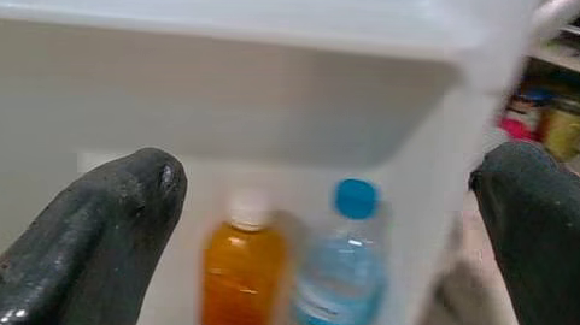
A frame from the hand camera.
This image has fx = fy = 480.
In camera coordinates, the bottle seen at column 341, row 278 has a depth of 32.5 cm.
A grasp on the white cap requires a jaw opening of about 2.8 cm.
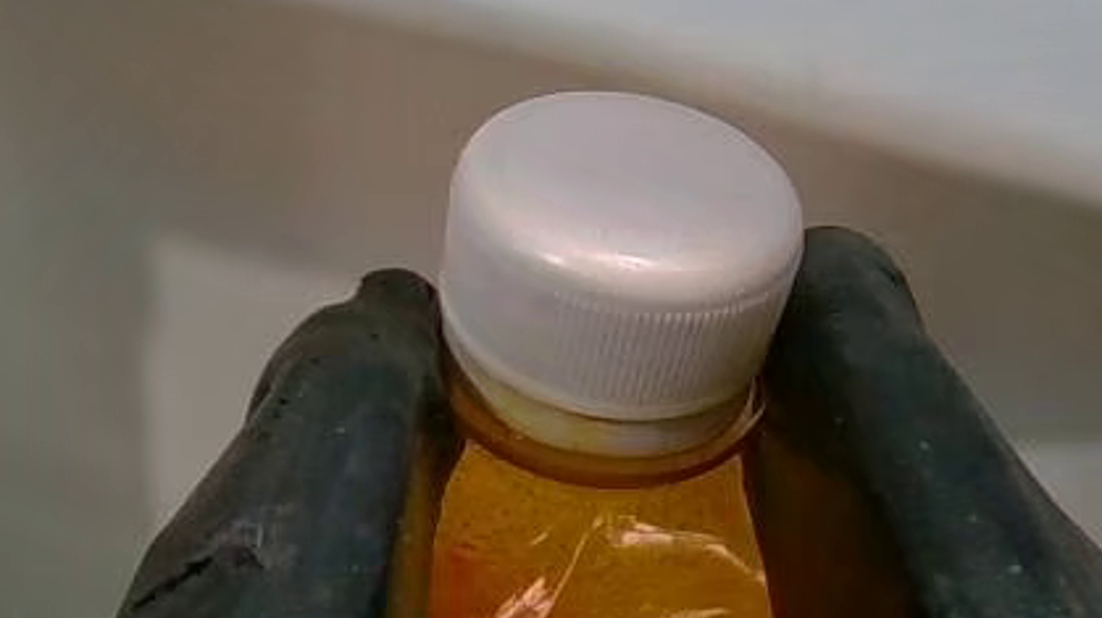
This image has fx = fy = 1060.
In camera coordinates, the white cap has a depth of 7.5 cm.
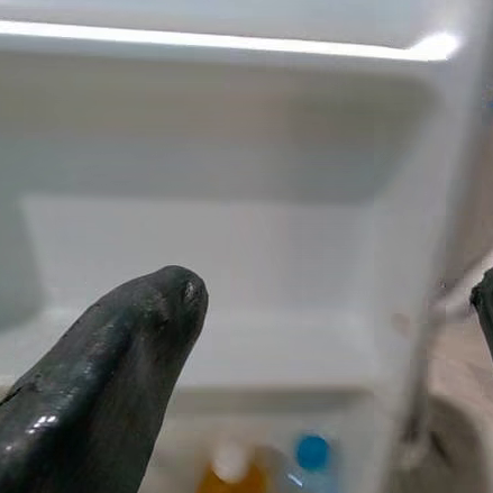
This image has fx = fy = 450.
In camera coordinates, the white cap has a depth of 39.8 cm.
